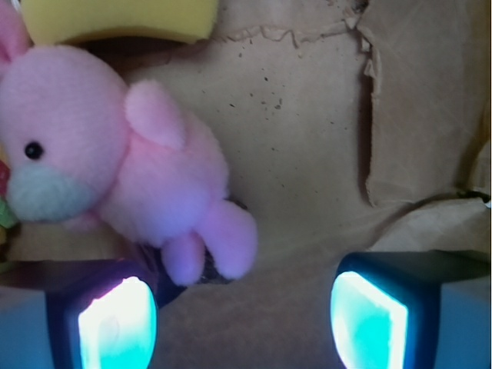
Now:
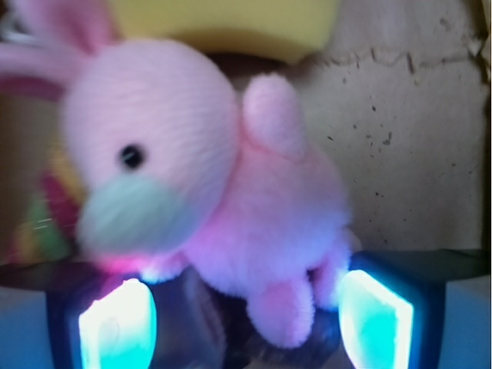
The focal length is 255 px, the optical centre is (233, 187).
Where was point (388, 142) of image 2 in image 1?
[279, 107]
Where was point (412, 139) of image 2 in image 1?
[298, 103]
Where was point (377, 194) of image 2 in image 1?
[273, 149]
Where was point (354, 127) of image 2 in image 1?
[251, 95]
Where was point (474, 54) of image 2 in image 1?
[351, 27]
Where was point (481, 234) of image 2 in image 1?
[358, 176]
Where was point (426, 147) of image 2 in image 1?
[309, 110]
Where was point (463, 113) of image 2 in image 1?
[340, 79]
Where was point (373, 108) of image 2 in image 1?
[266, 79]
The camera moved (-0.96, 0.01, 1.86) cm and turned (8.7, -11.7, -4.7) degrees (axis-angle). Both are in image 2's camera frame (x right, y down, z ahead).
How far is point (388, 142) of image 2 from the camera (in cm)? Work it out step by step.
Match in image 1: (279, 107)
Lens distortion: small
Without the rotation = (279, 107) rotated by (-8.7, 11.7, 4.7) degrees = (338, 151)
Disparity in x = 338 - 388 = -50 px
Pixels from centre = 338 - 233 = 105 px
Depth = (focal length × move right - pixels from centre × move ahead) / disparity = (255 × (-0.96) - 105 × 1.86) / (-50) = (-244.8 - 195.3) / (-50) = -440.1 / (-50) = 8.8 cm
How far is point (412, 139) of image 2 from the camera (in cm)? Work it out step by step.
Match in image 1: (298, 103)
Lens distortion: too large to triangulate
Depth ≈ 7.9 cm
